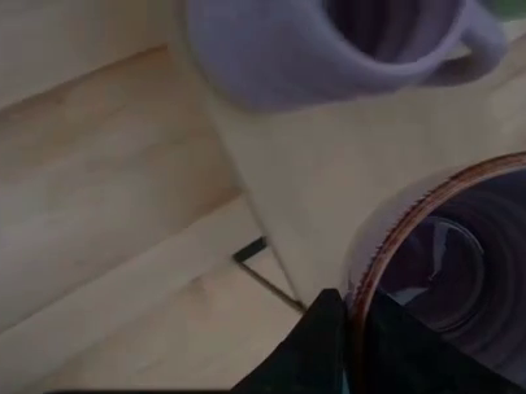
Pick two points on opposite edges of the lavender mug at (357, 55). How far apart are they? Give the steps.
True size ≈ 14.5 cm
Opposite edges: (195, 55), (503, 55)
Size in pixels = 503 − 195 = 308 px
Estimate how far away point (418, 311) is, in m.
0.16
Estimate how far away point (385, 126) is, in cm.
28.2
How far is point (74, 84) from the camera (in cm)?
30.6
